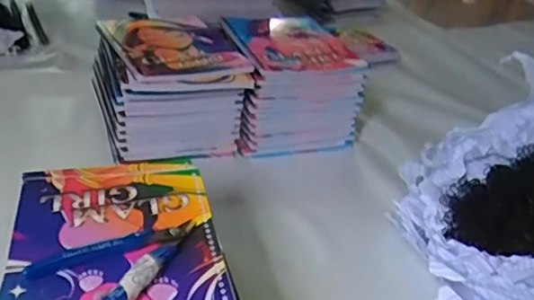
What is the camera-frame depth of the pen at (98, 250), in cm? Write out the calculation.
Opposite edges: (23, 273), (193, 225)
Physical span parallel to the image plane ≈ 12.4 cm
Span in pixels = √((193 − 23)² + (273 − 225)²) = 177 px
Focal length ≈ 560 px
Depth = focal length × physical span / span in pixels = 560 × 12.4 / 177 = 39.2 cm
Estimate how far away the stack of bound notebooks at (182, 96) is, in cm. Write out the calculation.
Opposite edges: (92, 83), (254, 83)
Physical span parallel to the image plane ≈ 21.9 cm
Span in pixels = 254 − 92 = 162 px
Depth = focal length × physical span / span in pixels = 560 × 21.9 / 162 = 75.7 cm
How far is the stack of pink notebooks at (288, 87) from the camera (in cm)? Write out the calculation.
Opposite edges: (221, 19), (351, 143)
Physical span parallel to the image plane ≈ 25.2 cm
Span in pixels = √((351 − 221)² + (143 − 19)²) = 180 px
Depth = focal length × physical span / span in pixels = 560 × 25.2 / 180 = 78.4 cm
